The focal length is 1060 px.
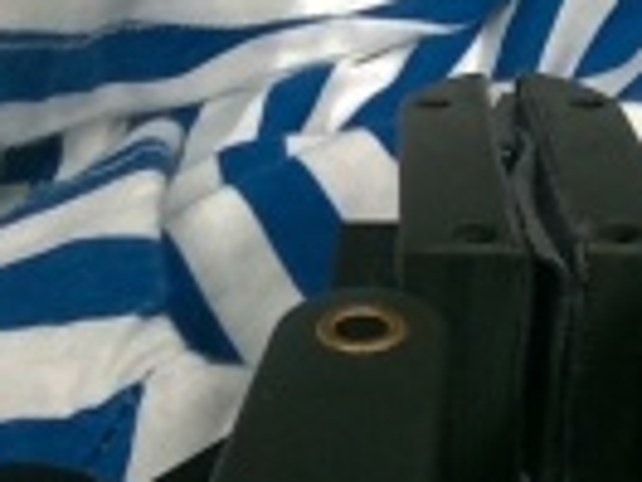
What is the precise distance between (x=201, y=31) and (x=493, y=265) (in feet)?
0.288

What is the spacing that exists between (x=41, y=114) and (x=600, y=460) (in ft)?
0.290

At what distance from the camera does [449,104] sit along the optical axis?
0.115 m

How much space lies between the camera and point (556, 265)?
0.088 m

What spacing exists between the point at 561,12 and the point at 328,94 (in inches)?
1.83

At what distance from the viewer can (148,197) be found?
12.5 centimetres

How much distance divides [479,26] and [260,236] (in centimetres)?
5.9

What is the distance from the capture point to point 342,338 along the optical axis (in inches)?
3.14

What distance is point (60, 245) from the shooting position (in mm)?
122

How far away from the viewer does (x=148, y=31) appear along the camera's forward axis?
0.151 metres

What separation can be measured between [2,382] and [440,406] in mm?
54

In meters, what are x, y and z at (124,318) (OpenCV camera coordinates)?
(-0.021, 0.008, 0.117)

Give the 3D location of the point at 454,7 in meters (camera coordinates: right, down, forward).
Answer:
(0.022, -0.038, 0.170)

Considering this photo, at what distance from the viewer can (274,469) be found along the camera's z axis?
64 mm

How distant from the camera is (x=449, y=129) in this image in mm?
106

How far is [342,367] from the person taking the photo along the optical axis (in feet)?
0.241

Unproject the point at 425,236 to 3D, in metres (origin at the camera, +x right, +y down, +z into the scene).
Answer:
(0.009, 0.000, 0.085)
